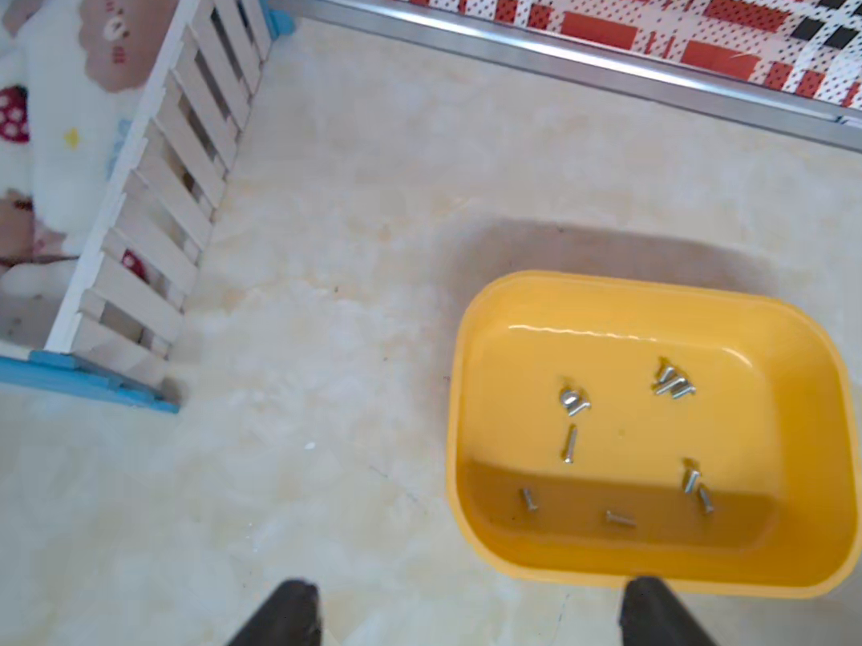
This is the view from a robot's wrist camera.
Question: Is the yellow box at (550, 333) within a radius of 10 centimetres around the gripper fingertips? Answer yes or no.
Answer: No

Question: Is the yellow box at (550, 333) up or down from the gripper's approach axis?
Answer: Down

